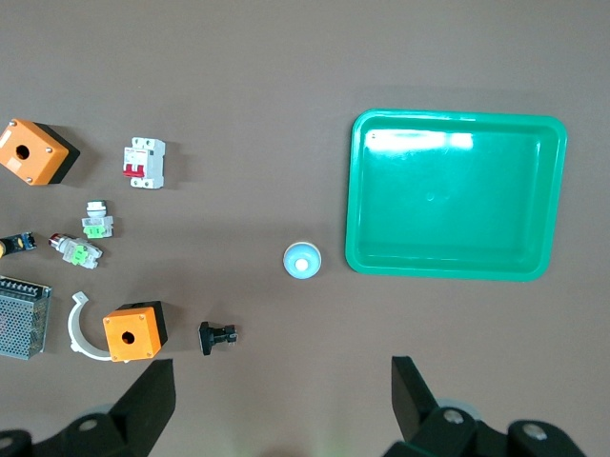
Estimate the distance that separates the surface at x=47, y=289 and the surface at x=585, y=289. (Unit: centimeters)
95.1

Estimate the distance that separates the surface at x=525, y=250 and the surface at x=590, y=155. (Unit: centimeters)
18.4

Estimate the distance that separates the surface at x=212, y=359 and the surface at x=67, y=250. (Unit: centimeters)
31.6

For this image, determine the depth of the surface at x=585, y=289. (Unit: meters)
0.631

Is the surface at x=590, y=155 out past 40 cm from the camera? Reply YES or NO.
YES

